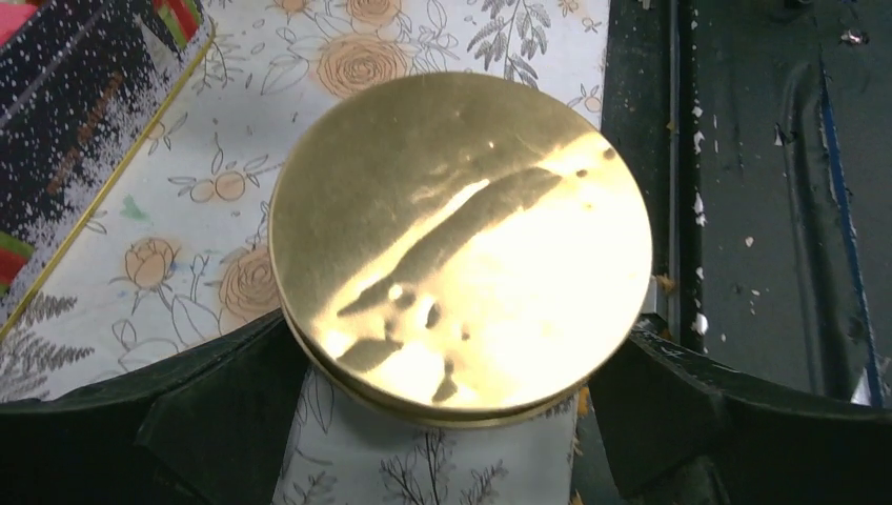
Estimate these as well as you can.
Sideways, where's the gold tin near (x=460, y=226) compared to the fingertips in millimetres?
Right by 5 mm
